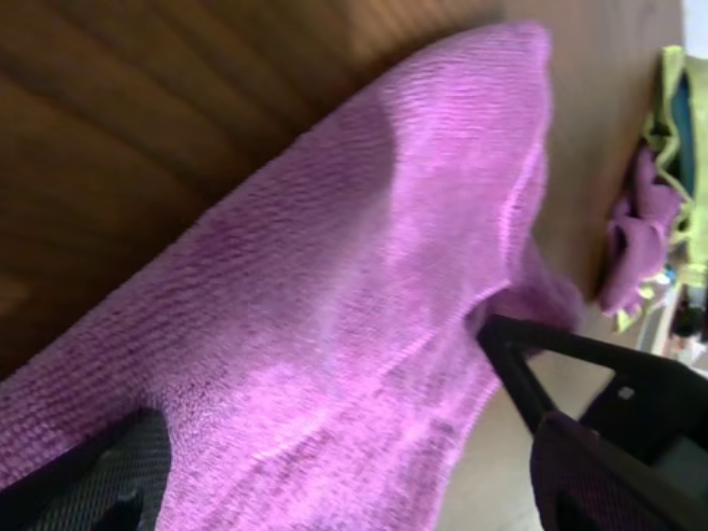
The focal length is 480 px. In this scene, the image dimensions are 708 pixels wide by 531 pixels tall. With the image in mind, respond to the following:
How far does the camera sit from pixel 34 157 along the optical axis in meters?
0.086

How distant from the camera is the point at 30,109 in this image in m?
0.084

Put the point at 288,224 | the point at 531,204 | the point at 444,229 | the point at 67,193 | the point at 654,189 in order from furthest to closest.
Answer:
the point at 654,189, the point at 531,204, the point at 444,229, the point at 288,224, the point at 67,193

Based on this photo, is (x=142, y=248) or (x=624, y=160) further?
(x=624, y=160)

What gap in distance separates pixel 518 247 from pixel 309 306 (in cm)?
13.0

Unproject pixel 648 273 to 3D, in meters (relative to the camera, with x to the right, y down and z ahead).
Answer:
(0.263, 0.007, 0.431)

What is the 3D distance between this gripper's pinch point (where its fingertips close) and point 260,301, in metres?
0.038

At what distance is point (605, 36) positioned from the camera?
0.313 metres

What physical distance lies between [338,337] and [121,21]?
0.096 meters

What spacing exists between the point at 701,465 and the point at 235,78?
0.189m

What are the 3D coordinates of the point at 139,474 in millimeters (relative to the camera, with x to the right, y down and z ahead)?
(-40, 38, 87)

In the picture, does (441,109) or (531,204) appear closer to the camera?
(441,109)

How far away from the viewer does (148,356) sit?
0.320 ft

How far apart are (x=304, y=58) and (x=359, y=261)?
60 millimetres

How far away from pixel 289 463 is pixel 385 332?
5.3 cm

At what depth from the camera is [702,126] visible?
1.442 feet

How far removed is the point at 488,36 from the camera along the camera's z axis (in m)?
0.161

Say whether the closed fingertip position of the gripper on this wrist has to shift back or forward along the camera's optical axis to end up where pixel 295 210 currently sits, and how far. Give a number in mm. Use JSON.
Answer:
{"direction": "forward", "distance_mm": 24}

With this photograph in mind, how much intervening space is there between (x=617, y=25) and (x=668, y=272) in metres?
0.263

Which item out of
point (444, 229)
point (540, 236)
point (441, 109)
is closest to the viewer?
point (441, 109)

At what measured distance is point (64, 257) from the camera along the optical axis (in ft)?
0.309

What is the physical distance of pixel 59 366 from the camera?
88mm

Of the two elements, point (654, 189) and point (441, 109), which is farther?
point (654, 189)

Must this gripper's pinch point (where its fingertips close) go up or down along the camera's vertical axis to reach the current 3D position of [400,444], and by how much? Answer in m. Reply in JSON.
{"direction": "down", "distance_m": 0.045}

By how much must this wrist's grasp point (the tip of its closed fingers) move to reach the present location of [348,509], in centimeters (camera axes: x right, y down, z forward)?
(0.0, 6.4, 9.6)

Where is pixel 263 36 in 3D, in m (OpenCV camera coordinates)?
(-0.022, -0.056, 0.117)

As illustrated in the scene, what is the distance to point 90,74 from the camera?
90 mm
